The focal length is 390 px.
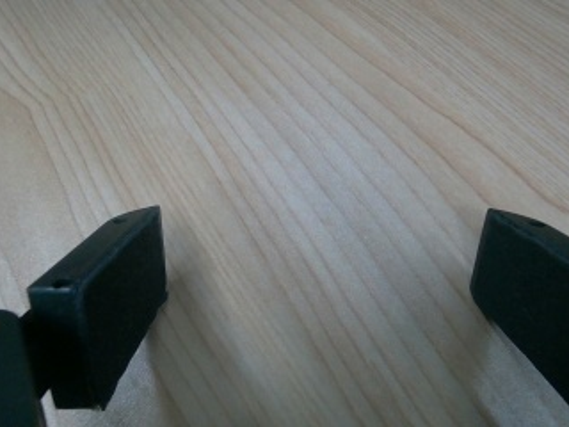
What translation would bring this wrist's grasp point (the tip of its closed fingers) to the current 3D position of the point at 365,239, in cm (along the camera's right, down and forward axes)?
(1.5, 0.1, -0.5)

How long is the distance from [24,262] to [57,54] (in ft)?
0.271

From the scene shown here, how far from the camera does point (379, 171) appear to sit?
0.118m

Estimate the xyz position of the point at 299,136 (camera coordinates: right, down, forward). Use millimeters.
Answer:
(5, -25, 124)

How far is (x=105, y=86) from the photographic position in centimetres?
13.4

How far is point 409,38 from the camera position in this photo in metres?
0.145

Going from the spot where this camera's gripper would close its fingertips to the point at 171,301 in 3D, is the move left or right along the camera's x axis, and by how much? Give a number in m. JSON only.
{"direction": "left", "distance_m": 0.037}

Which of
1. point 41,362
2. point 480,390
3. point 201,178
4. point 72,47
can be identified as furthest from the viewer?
point 72,47

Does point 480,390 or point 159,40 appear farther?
point 159,40

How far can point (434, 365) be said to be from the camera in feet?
0.303

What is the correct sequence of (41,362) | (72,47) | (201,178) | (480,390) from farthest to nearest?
(72,47)
(201,178)
(480,390)
(41,362)

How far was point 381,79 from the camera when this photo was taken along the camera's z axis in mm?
136

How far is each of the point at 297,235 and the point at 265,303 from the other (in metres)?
0.021

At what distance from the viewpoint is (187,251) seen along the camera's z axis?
0.347 ft

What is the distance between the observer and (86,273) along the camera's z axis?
0.060 meters

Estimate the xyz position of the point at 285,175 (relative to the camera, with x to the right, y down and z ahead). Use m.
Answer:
(0.000, -0.012, 0.117)

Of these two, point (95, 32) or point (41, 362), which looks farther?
point (95, 32)

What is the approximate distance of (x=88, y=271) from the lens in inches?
2.38

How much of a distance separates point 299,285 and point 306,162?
0.039 meters

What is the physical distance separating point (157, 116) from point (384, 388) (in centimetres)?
10.5

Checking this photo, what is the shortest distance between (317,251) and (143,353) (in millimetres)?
51

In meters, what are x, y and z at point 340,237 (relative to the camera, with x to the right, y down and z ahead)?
(0.015, 0.007, 0.108)

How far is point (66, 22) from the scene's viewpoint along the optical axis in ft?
0.492

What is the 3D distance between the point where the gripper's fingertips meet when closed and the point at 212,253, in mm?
29

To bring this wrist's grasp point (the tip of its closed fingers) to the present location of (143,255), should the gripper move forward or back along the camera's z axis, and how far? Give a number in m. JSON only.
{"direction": "back", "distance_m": 0.035}

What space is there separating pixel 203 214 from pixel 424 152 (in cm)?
7.0

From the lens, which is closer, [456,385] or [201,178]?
[456,385]
